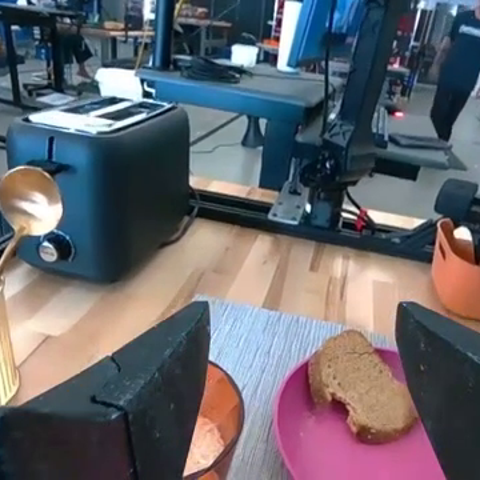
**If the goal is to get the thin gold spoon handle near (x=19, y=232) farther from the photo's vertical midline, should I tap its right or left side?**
Right

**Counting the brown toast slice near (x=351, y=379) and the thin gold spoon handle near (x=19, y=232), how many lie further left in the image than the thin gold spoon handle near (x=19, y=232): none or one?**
None

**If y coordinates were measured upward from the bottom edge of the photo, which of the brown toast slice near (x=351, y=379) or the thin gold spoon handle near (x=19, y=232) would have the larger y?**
The thin gold spoon handle

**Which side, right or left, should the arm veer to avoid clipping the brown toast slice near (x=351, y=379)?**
Left

